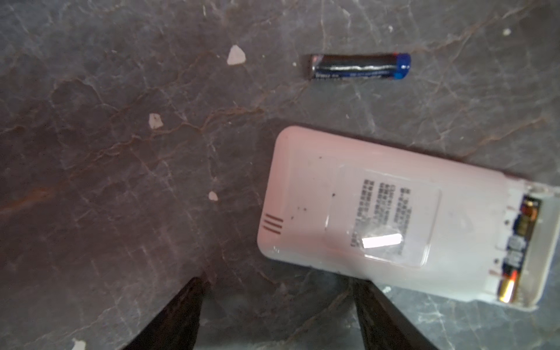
Per the wrist feed, pointing the jaws at the remote needs a move up.
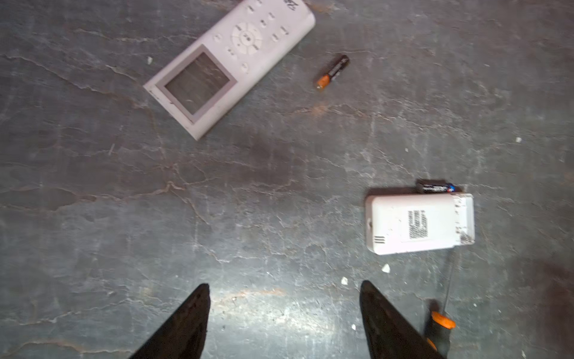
Per the wrist feed, pointing the jaws at the copper-tipped battery seen at (333, 72) needs a move up.
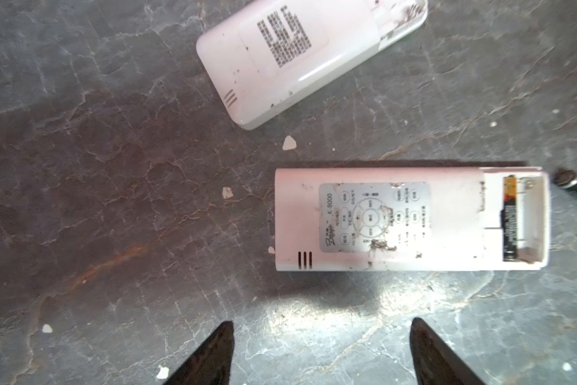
Per the wrist feed, pointing the jaws at the open remote seen at (379, 218) needs a move up.
